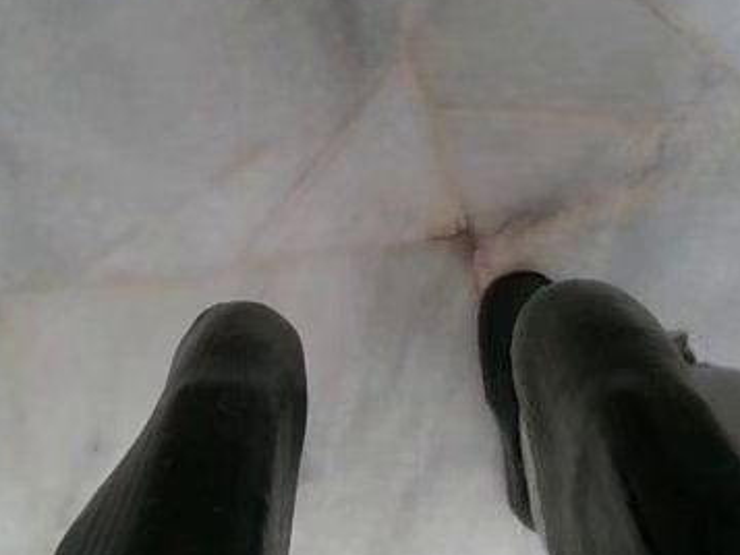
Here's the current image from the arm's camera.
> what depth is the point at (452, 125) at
Roughly 62.7cm.
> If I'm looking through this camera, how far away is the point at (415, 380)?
Roughly 64.1cm.
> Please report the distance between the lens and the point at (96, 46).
Roughly 63.2cm.
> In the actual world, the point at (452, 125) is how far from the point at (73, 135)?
Roughly 28.6cm.
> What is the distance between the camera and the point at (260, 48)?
Roughly 62.8cm.
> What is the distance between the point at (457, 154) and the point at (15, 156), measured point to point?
Roughly 33.5cm.
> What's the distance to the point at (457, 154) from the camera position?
Roughly 62.8cm.
